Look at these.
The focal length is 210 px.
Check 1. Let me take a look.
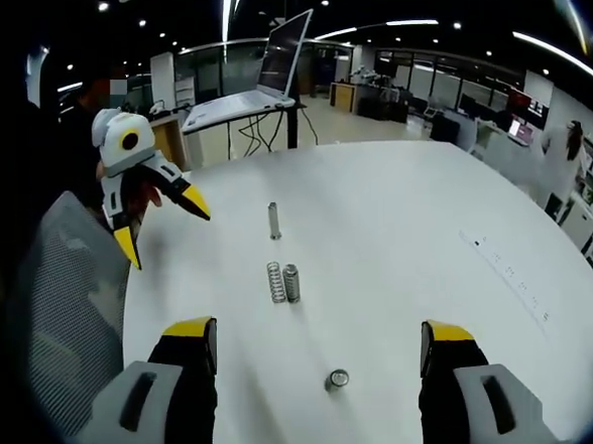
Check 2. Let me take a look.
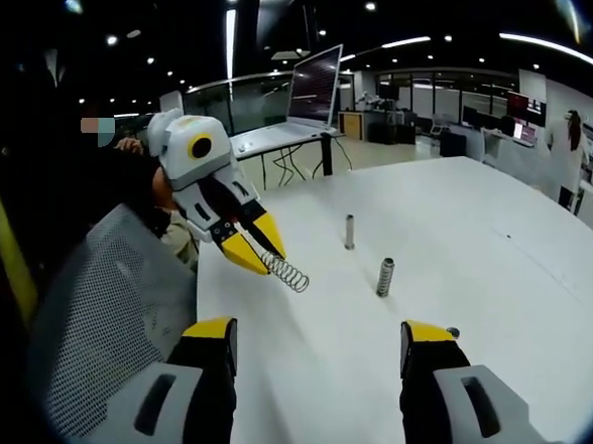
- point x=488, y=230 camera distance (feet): 1
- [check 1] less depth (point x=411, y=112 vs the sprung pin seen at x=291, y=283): sprung pin seen at x=291, y=283
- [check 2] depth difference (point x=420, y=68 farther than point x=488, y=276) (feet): 12
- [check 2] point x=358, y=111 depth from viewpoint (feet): 15
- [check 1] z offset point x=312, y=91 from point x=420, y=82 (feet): 4
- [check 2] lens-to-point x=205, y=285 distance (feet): 1
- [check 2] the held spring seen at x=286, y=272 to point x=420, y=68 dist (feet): 22
